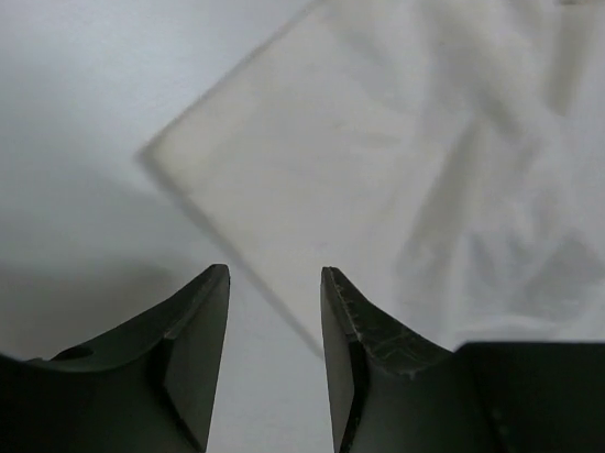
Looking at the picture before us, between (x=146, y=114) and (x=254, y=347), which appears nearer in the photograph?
(x=146, y=114)

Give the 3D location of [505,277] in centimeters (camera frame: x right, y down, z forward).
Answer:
(15.9, 4.0, 34.3)

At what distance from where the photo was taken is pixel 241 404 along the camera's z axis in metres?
0.225

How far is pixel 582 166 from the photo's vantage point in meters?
0.380

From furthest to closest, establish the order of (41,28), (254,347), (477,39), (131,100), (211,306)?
(477,39)
(254,347)
(131,100)
(41,28)
(211,306)

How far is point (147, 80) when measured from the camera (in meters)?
0.171

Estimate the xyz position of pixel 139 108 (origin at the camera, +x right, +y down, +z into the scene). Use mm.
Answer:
(-66, -47, 171)

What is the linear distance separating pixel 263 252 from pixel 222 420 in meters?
0.090

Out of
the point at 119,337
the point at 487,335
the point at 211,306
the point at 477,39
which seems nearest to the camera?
the point at 119,337

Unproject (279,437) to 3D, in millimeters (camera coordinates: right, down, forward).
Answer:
(-13, 120, 244)

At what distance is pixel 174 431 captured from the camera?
0.268ft

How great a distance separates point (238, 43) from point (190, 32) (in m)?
0.021

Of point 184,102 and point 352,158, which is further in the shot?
point 352,158

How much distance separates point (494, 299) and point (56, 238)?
0.306 meters

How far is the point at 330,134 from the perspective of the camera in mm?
225

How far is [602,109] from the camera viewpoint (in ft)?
1.255

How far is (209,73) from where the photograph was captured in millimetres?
184

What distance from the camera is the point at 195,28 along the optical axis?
17.7 cm

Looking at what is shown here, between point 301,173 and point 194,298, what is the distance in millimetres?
123

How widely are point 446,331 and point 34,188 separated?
271 millimetres

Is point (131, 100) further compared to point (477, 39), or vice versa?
point (477, 39)

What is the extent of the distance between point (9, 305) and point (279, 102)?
0.142 m

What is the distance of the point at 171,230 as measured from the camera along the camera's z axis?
0.187 meters
